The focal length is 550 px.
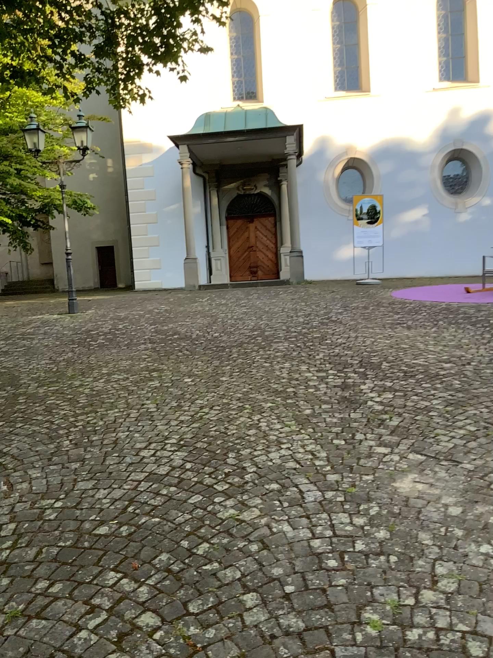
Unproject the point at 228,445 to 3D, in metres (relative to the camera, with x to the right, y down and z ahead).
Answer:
(-0.10, 0.75, 3.36)

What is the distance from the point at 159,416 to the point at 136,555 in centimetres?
178

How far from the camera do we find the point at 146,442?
347 centimetres

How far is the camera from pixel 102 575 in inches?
83.1

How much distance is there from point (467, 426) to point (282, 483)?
1357 millimetres

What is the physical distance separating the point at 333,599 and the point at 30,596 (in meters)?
1.10

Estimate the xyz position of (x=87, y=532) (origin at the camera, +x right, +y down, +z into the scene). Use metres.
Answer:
(-0.70, 0.93, 2.43)

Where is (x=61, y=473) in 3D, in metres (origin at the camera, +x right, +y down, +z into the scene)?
(-1.02, 0.84, 3.06)

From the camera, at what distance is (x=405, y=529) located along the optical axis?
2.30 m

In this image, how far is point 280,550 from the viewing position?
7.19 feet

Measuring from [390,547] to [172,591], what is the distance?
860 millimetres

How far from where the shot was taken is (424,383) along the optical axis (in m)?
4.35

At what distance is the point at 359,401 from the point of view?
406 cm

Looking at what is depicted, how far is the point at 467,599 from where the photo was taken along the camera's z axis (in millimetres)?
1858

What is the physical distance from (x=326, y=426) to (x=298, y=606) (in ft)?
5.86

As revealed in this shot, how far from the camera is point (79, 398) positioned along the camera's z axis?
4.57 m

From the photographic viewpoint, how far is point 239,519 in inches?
96.1
